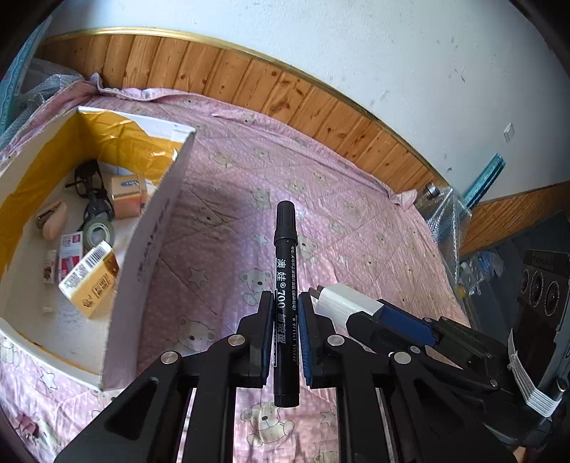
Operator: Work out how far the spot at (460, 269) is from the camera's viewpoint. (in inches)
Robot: The spot at (460, 269) lies at roughly 51.2 inches from the camera.
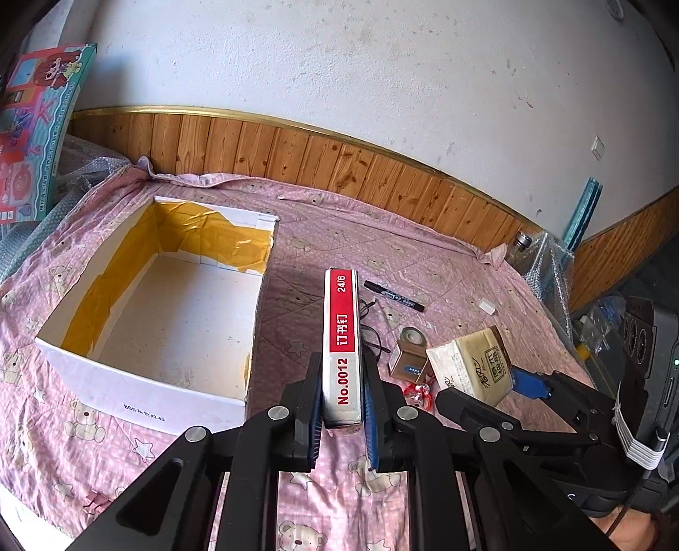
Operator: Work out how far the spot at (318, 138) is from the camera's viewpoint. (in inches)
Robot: The spot at (318, 138) lies at roughly 25.4 inches from the camera.
